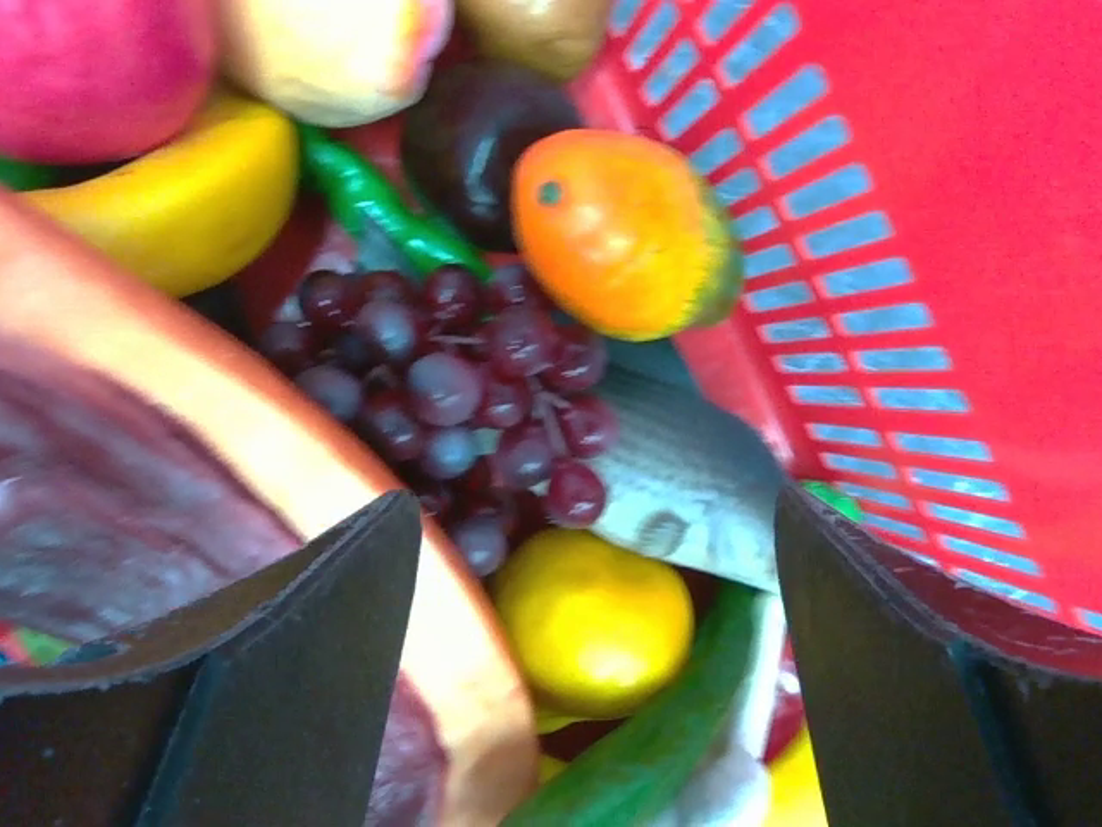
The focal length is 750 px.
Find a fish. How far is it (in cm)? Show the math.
Pixel: (691, 472)
Edges: (666, 560), (712, 404)
Size in the image = sqrt((712 - 666)^2 + (560 - 404)^2) = 163 px
True size: about 5.7 cm
Depth = focal length * true size / size in the image = 750 * 5.7 / 163 = 26.2 cm
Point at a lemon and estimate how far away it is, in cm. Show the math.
Pixel: (594, 603)
Edges: (555, 529), (640, 704)
Size in the image = sqrt((640 - 555)^2 + (704 - 529)^2) = 195 px
True size: about 6.5 cm
Depth = focal length * true size / size in the image = 750 * 6.5 / 195 = 25.0 cm
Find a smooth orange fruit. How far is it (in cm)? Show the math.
Pixel: (620, 223)
Edges: (596, 129), (654, 338)
Size in the image = sqrt((654 - 596)^2 + (338 - 129)^2) = 217 px
True size: about 6.2 cm
Depth = focal length * true size / size in the image = 750 * 6.2 / 217 = 21.4 cm
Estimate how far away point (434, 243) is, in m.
0.258
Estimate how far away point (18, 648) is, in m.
0.197
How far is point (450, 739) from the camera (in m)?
0.219
